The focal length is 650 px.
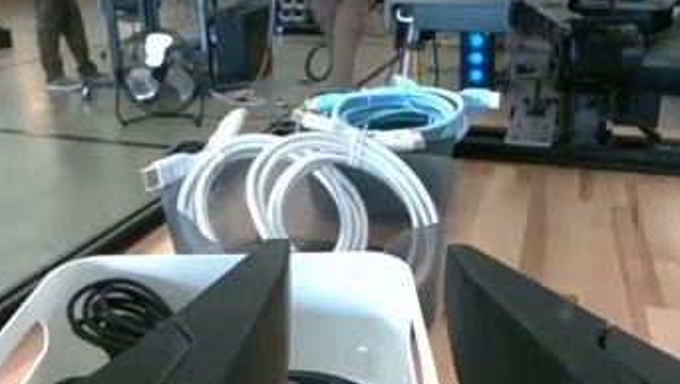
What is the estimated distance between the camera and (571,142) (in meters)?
0.568

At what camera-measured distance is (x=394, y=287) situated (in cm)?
31.4

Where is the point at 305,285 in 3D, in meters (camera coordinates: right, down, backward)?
(-0.018, 0.046, -0.323)

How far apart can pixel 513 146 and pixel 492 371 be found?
0.498m

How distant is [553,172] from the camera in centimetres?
51.5

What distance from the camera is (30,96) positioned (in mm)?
3591

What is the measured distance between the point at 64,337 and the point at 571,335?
0.289 m

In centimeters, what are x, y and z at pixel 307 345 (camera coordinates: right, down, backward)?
(-1.7, 7.6, -32.5)

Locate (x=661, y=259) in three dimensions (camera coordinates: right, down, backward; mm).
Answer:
(195, 41, -403)

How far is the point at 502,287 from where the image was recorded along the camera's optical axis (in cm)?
8.9

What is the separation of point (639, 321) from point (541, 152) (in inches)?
8.83

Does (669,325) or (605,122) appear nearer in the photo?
(669,325)

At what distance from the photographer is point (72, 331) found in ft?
1.023

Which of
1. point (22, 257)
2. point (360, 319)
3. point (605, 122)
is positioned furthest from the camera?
point (22, 257)

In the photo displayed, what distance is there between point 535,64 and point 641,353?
0.674 metres

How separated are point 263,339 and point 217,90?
346.8cm

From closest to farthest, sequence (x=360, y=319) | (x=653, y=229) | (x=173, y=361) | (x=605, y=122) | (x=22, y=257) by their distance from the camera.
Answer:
1. (x=173, y=361)
2. (x=360, y=319)
3. (x=653, y=229)
4. (x=605, y=122)
5. (x=22, y=257)

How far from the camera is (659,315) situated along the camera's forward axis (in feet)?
1.182

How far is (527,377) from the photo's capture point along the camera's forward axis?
7.7 centimetres

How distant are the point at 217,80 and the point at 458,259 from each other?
3.448 meters

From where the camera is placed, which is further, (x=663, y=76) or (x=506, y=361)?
(x=663, y=76)

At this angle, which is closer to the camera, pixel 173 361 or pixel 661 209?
pixel 173 361

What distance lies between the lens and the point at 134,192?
8.100 ft
